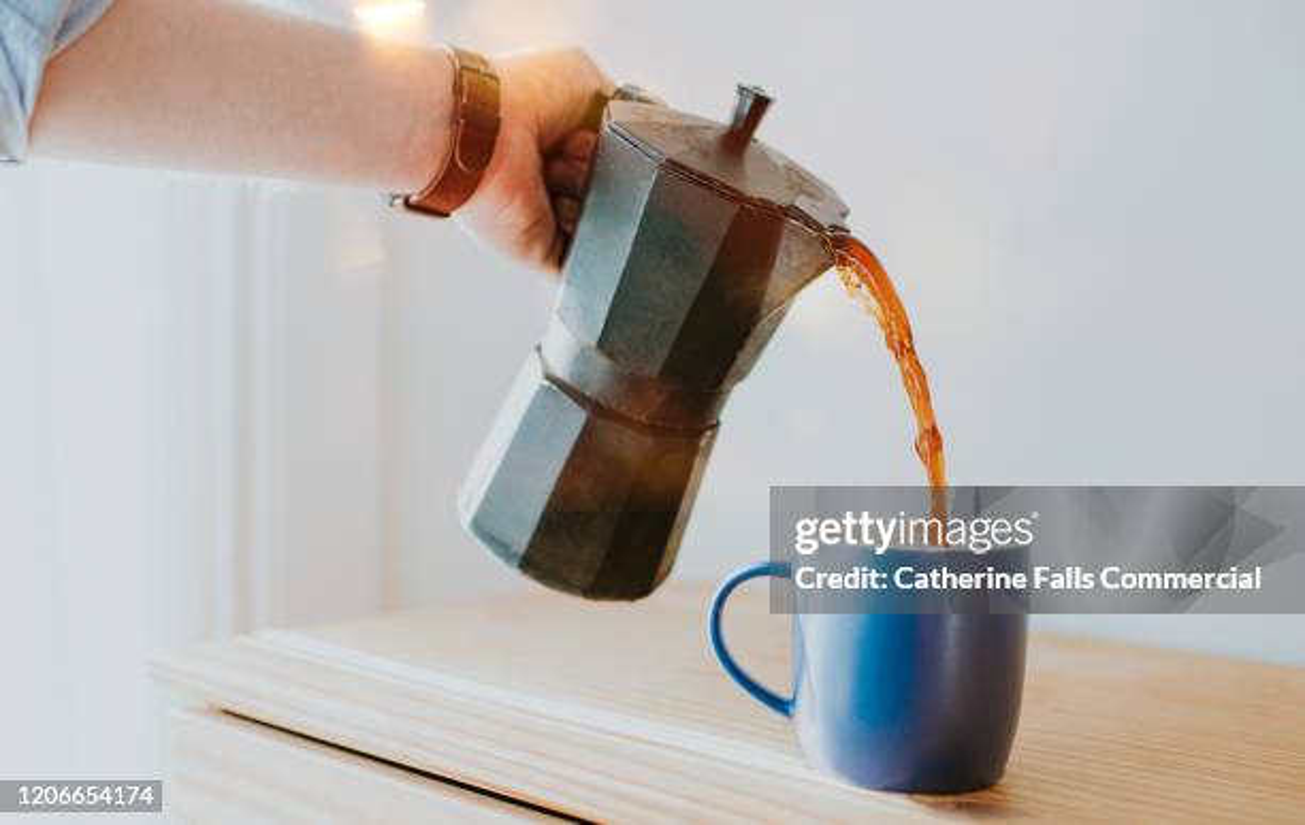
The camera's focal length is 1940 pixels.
how long is the thing, the coffee pot lid
A) 0.195m B) 0.098m
-> B) 0.098m
How long is the wristwatch from one end to the other?
A) 0.068m B) 0.105m
-> A) 0.068m
Which one is more in the foreground, the wristwatch or the blue mug?
A) the blue mug B) the wristwatch
-> A) the blue mug
What's the blue mug's width?
A) 0.039m B) 0.066m C) 0.112m
-> C) 0.112m
Roughly how long would you say the stovetop coffee pot is?
A) 1.984m B) 0.206m C) 0.933m D) 0.439m
-> B) 0.206m
